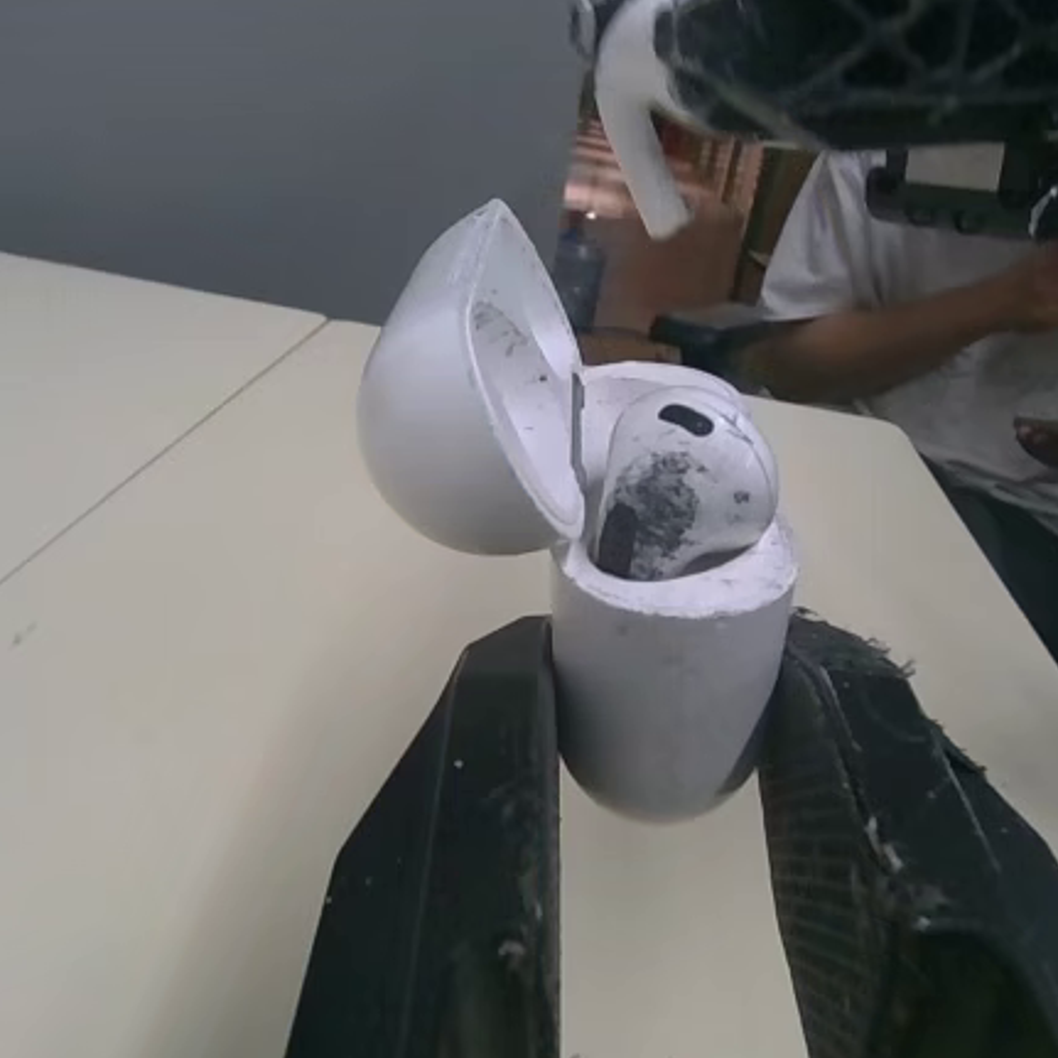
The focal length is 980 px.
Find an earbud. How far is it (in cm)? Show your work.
Location: (688, 501)
Edge pixels: (676, 575), (709, 394)
Span in the image = √((709 − 676)² + (575 − 394)²) = 184 px
Actual span ≈ 1.5 cm
Depth = focal length × actual span ÷ span in the image = 980 × 1.5 ÷ 184 = 8.0 cm
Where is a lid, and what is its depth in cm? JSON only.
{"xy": [470, 391], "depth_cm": 6.8}
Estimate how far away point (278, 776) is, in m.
0.261
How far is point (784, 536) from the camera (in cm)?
7.9
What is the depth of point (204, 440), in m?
0.452
